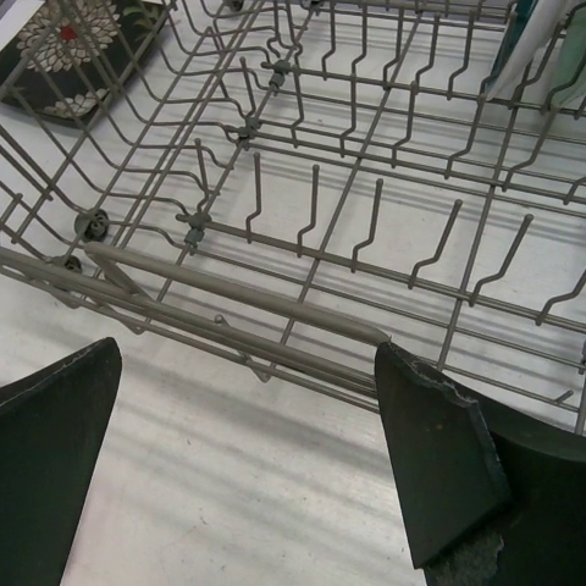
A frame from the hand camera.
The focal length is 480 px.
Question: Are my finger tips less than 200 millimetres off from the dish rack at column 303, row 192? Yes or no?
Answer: No.

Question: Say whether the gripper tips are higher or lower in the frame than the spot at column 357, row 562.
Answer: Higher.

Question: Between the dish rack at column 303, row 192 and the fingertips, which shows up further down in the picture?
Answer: The fingertips.

